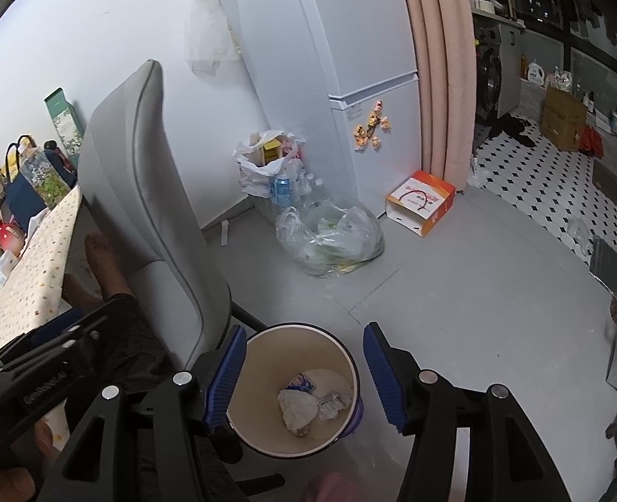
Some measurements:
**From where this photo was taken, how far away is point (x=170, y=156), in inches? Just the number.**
14.0

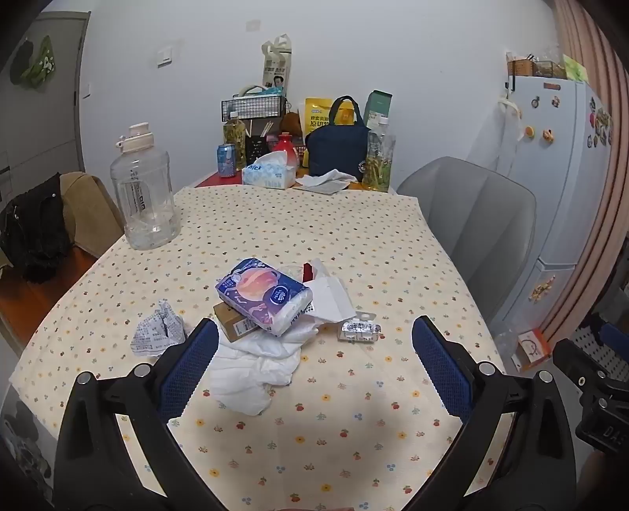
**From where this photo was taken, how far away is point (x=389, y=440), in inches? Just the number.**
6.1

